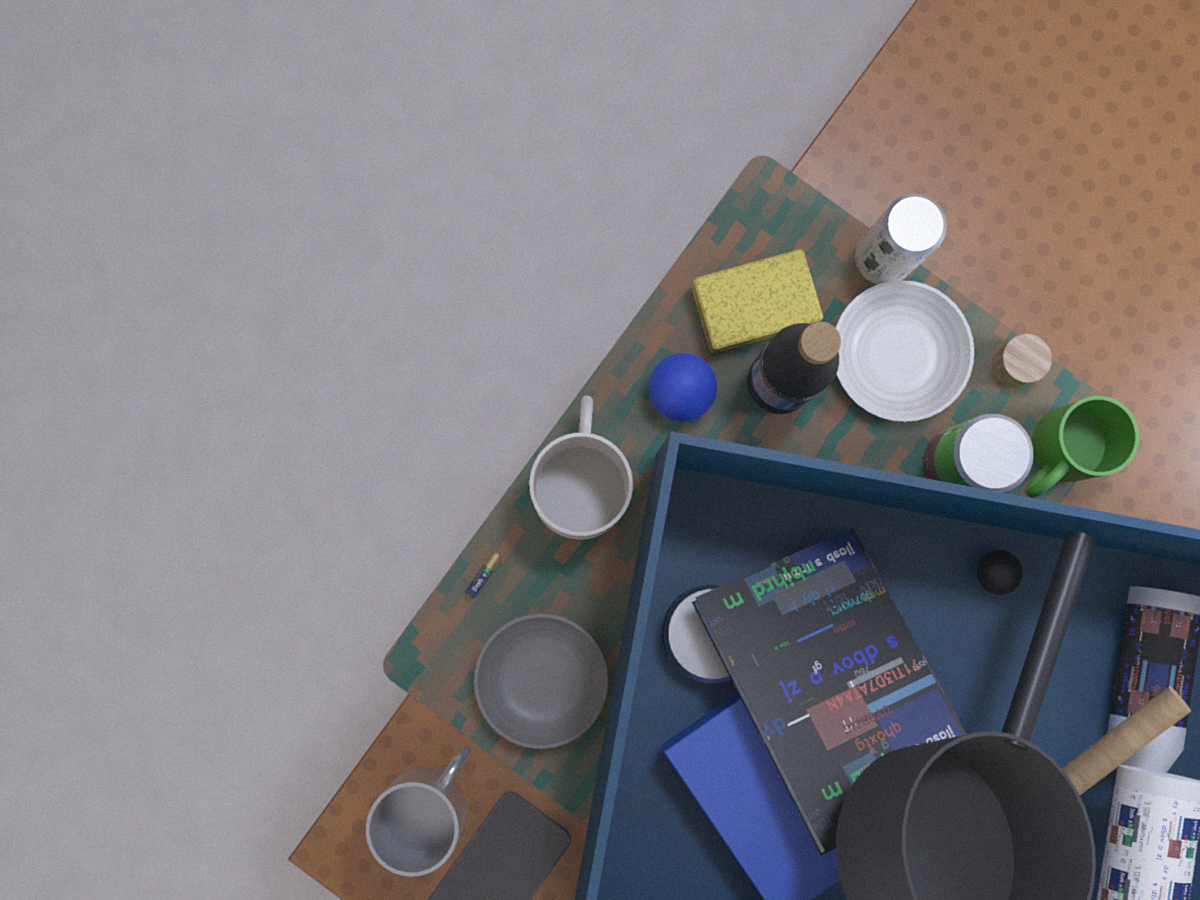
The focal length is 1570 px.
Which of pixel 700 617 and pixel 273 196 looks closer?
pixel 700 617

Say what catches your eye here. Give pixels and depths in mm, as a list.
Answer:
- cylinder (1021, 361): 1380 mm
- mug (1087, 441): 1410 mm

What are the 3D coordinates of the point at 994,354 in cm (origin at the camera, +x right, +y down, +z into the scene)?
(35.6, -8.6, 141.5)

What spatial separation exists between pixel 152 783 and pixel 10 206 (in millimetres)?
870

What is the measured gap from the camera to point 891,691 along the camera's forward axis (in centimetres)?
130.5

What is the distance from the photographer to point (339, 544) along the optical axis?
227.8 centimetres

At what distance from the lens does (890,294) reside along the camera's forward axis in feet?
4.615

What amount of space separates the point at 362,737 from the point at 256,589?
263mm

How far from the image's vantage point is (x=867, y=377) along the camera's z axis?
55.52 inches

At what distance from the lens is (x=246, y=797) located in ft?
7.361

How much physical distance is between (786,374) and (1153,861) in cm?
47.3

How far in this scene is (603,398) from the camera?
1408 mm

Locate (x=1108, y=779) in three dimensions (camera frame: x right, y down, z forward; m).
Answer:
(0.450, 0.291, 1.385)

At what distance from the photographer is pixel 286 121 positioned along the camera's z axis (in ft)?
7.647

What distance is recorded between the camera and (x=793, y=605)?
1.319 meters

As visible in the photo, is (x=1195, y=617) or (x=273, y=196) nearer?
(x=1195, y=617)

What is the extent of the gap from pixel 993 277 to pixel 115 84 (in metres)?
1.460
